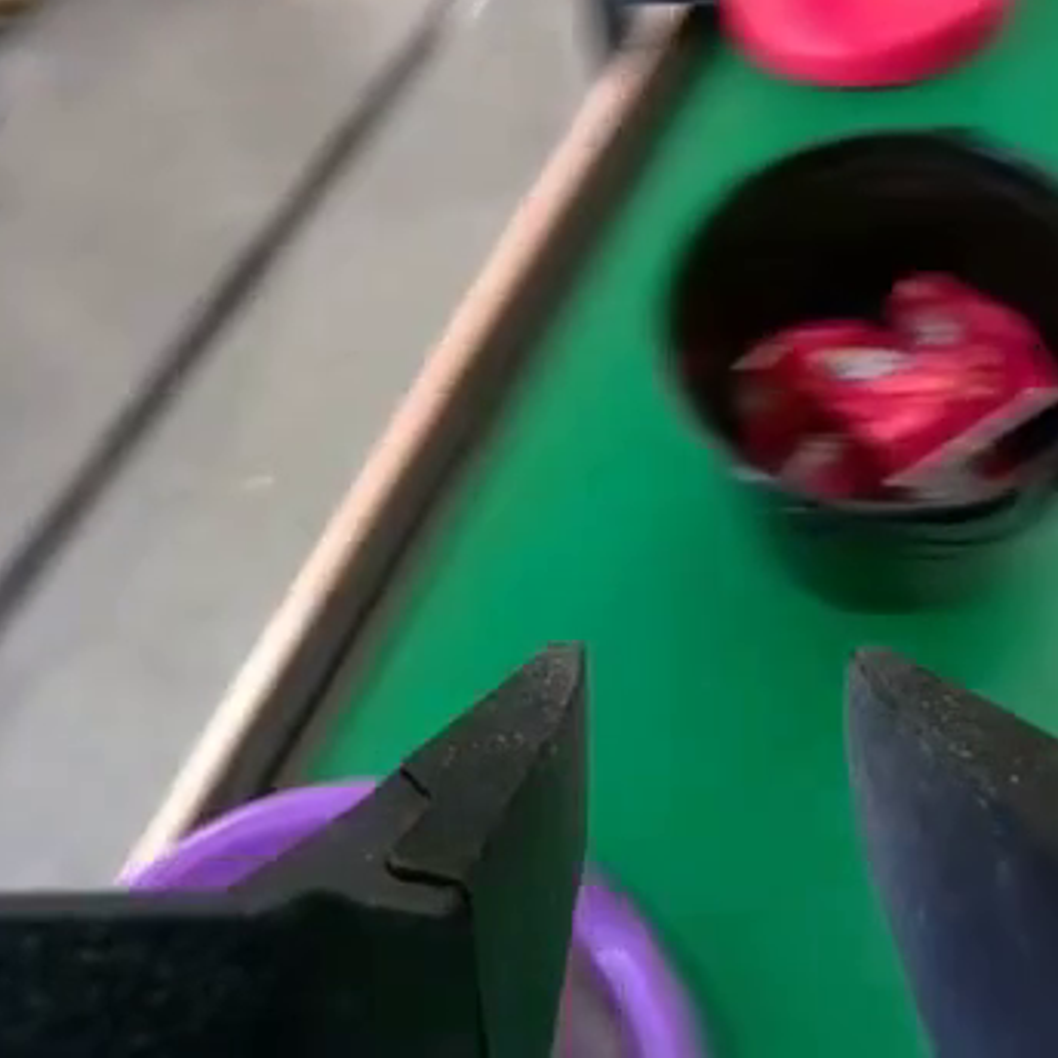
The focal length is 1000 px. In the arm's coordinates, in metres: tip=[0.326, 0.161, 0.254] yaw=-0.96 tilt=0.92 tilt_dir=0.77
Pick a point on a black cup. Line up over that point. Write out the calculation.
Black cup: pixel (890, 207)
Spot straight below the gripper: (823, 978)
Gap right in the image ≈ 0.052 m
Gap up in the image ≈ 0.240 m
Image right, in the arm's axes = (cos(yaw), sin(yaw)) = (cos(-0.96), sin(-0.96)) = (0.574, -0.819)
Image up, in the arm's axes = (-sin(yaw), cos(yaw)) = (0.819, 0.574)
Move = gap right * image right + gap up * image up = 0.052 * (0.574, -0.819) + 0.240 * (0.819, 0.574) = (0.226, 0.095) m
Goal = tip + move = (0.326, 0.161) + (0.226, 0.095) = (0.552, 0.256) m
Distance to move = sqrt(0.226^2 + 0.095^2) = 0.245 m
Lined up to begin with (within 0.02 m)? 0.245 >= 0.02, so no
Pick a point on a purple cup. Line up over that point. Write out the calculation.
Purple cup: pixel (262, 828)
Spot straight below the gripper: (823, 978)
Gap right in the image ≈ -0.128 m
Gap up in the image ≈ 0.021 m
Image right, in the arm's axes = (cos(yaw), sin(yaw)) = (cos(-0.96), sin(-0.96)) = (0.574, -0.819)
Image up, in the arm's axes = (-sin(yaw), cos(yaw)) = (0.819, 0.574)
Move = gap right * image right + gap up * image up = -0.128 * (0.574, -0.819) + 0.021 * (0.819, 0.574) = (-0.056, 0.117) m
Goal = tip + move = (0.326, 0.161) + (-0.056, 0.117) = (0.270, 0.278) m
Distance to move = sqrt((-0.056)^2 + 0.117^2) = 0.130 m
Lined up to begin with (within 0.02 m)? 0.130 >= 0.02, so no
